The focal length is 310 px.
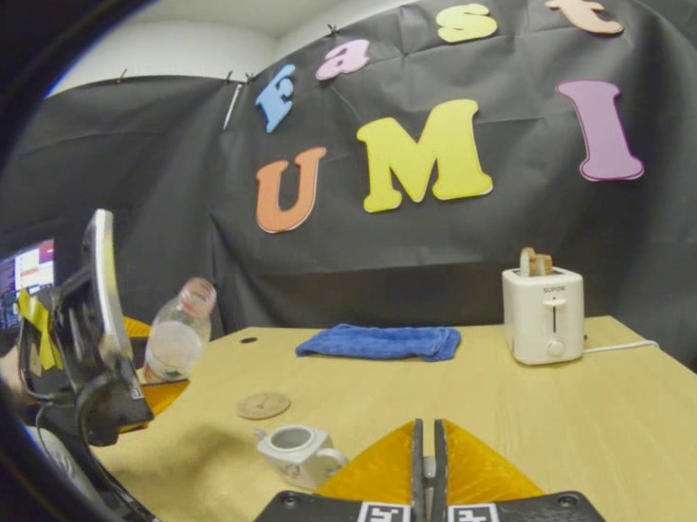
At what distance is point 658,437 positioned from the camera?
0.390 feet

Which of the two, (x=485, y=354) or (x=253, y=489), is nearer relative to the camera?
(x=253, y=489)

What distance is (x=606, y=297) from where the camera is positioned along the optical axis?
0.490 meters

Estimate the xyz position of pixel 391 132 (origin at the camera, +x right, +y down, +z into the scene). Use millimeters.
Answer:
(98, -423, 794)

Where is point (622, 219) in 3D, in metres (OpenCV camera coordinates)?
(0.557, -0.123, 0.432)

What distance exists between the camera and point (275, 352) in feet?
2.341

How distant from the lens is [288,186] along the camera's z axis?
1.025 meters

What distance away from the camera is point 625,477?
9.9cm

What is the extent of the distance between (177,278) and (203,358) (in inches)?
19.26

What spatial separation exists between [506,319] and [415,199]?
41.0 cm

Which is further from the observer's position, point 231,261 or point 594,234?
point 231,261

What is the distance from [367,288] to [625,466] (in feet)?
2.418

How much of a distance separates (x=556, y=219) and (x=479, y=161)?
241mm

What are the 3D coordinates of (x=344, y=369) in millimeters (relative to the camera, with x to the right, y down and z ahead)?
(-15, 231, 544)

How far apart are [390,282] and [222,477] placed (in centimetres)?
64.5

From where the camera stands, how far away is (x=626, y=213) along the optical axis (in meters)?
0.424

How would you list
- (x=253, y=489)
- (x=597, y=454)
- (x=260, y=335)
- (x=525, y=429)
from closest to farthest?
(x=597, y=454), (x=253, y=489), (x=525, y=429), (x=260, y=335)

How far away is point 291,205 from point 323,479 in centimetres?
92.3

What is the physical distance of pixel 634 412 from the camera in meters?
0.176

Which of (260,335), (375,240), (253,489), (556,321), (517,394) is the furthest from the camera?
(260,335)

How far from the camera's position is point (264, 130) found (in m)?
1.165

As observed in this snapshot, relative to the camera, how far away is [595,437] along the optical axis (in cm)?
17.3

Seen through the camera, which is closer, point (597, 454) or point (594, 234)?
point (597, 454)
